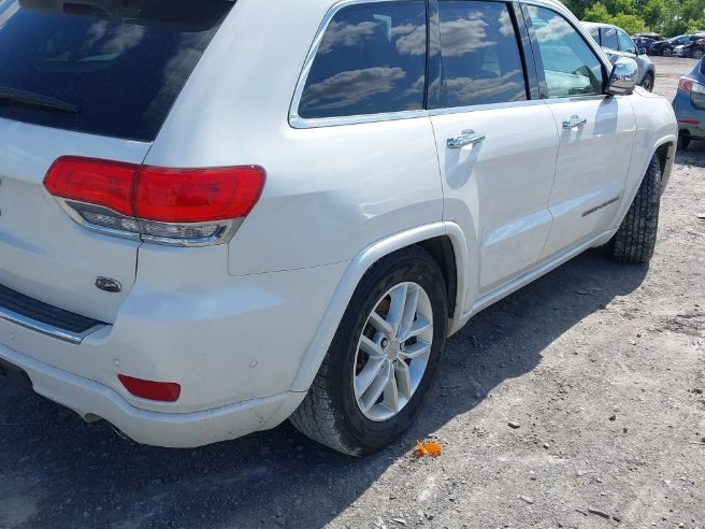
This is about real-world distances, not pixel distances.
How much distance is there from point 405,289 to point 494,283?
2.74ft

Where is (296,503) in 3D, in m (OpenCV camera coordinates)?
(-0.22, 0.91, 2.92)

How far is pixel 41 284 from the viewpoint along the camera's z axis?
251cm

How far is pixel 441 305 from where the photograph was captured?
130 inches

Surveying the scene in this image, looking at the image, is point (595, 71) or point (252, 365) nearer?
point (252, 365)

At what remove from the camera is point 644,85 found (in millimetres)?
17512

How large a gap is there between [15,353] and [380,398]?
1448mm

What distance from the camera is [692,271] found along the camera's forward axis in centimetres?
567

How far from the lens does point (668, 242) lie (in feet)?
20.8

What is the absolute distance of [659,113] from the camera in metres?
5.21

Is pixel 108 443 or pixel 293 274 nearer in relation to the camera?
pixel 293 274

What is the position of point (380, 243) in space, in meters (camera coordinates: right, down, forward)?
(0.10, -0.08, 2.73)

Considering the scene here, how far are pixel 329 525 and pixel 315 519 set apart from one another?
58 mm

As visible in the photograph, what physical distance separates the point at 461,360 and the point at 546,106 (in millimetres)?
1397

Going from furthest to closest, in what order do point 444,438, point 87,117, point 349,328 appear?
point 444,438 → point 349,328 → point 87,117

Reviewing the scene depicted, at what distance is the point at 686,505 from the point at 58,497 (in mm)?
2413

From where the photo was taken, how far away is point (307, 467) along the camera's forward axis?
315 centimetres

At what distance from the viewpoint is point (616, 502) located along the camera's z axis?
303 centimetres

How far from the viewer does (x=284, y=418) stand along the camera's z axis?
2712 mm

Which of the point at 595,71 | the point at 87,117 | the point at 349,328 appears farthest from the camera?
the point at 595,71

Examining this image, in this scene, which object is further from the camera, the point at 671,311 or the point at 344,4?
the point at 671,311

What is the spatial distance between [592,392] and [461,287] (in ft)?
3.28

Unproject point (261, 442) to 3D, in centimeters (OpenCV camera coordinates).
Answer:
(-39, 77, 329)
